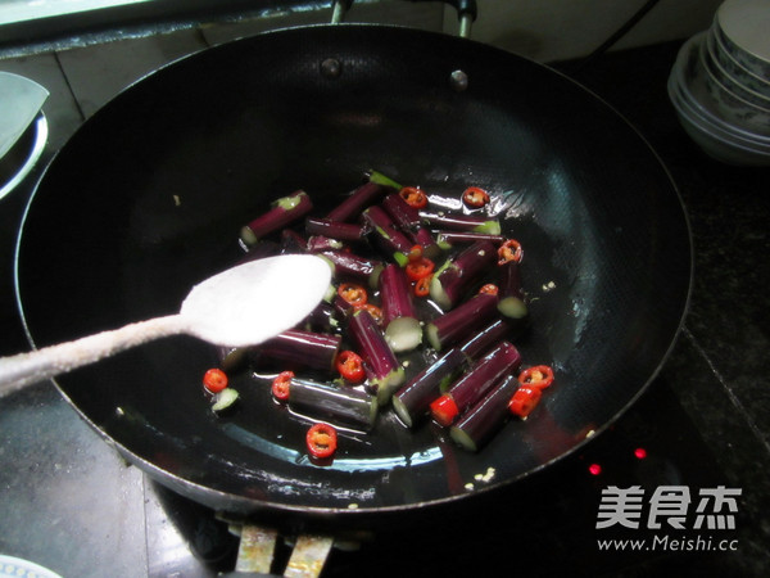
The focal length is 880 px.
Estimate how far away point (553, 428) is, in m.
0.422
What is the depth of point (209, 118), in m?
0.500
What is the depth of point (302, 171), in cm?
53.2
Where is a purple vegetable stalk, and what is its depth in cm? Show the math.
Pixel: (444, 373)
Edge pixels: (397, 412), (504, 321)
Size in the image = √((504 − 397)² + (412 − 321)²) = 140 px
Real size ≈ 7.0 cm
Distance from the camera = focal length × real size / size in the image = 880 × 7.0 / 140 = 44.0 cm
